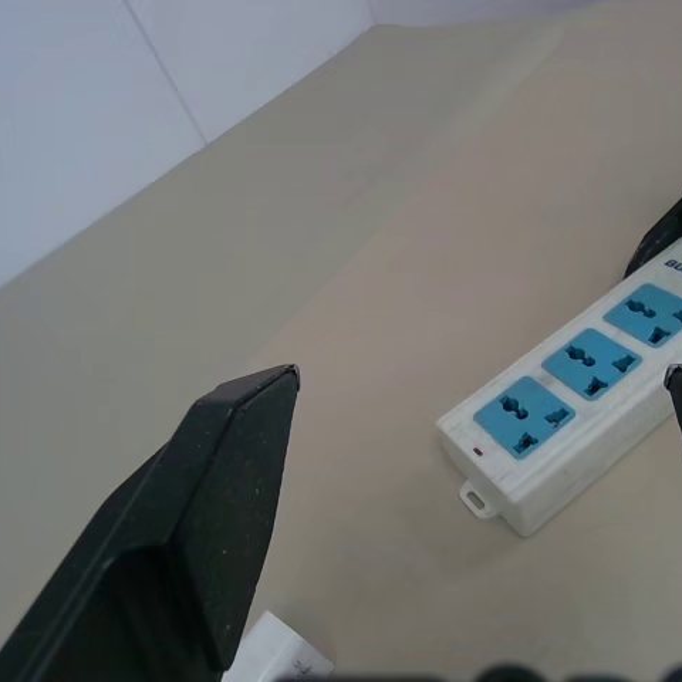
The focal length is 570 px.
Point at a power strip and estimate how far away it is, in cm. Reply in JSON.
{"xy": [539, 434], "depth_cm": 23.5}
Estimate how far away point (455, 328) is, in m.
0.337
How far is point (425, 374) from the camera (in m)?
0.317
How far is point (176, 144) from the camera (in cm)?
66.2
